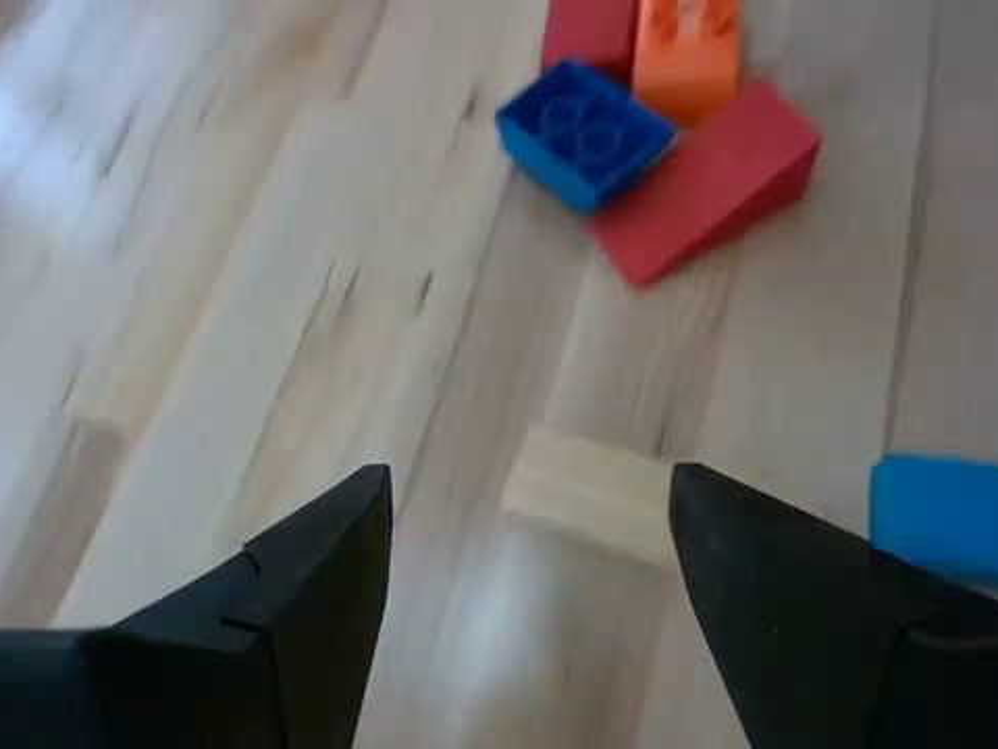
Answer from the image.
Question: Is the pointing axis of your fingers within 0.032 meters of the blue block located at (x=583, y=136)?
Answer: No.

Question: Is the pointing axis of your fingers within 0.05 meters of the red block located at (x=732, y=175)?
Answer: No.

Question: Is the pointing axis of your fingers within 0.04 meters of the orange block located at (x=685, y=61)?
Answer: No.

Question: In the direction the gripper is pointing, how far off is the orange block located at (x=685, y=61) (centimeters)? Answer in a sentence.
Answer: Depth-wise, along the approach, the orange block located at (x=685, y=61) lies in front of the fingers by 13.5 centimeters.

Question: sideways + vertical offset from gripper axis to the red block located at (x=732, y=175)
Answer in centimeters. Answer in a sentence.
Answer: In the gripper's own frame, pointing the fingers straight at the red block located at (x=732, y=175) calls for a shift of 6.5 centimeters right and 4.5 centimeters up.

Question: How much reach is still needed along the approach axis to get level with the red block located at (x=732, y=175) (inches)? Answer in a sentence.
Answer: The approach-axis offset between the TCP and the red block located at (x=732, y=175) is 4.1 inches.

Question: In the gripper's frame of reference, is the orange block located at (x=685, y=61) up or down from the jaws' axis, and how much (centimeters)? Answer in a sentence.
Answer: The TCP, moving up or down in the gripper frame to center on the orange block located at (x=685, y=61), needs to go 7.8 centimeters up.

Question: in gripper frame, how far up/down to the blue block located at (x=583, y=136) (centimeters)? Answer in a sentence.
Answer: In the gripper's own frame, the vertical correction needed to align with the blue block located at (x=583, y=136) is 5.5 centimeters up.

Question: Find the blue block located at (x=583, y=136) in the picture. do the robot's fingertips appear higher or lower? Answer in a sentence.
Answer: The robot's fingertips are lower in the picture.

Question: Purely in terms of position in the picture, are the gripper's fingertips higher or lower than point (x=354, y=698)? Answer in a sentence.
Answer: In the picture, the gripper's fingertips appear higher than point (x=354, y=698).

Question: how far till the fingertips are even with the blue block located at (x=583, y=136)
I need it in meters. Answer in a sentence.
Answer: Only counting the approach direction, the blue block located at (x=583, y=136) is forward of the fingertip plane by 0.121 meters.

